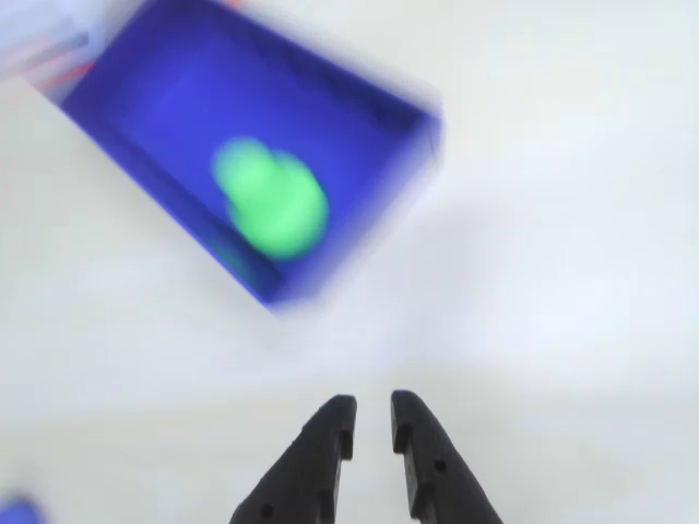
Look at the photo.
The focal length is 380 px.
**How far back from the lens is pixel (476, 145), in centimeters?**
Maybe 23.5 centimeters.

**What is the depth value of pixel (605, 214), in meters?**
Pixel (605, 214) sits about 0.199 meters away.

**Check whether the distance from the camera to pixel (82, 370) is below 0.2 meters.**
Nope.

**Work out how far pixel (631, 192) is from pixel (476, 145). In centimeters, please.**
8.5 centimeters or so.

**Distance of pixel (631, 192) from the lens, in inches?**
Close to 7.8 inches.

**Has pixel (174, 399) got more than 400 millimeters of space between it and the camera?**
Nope.

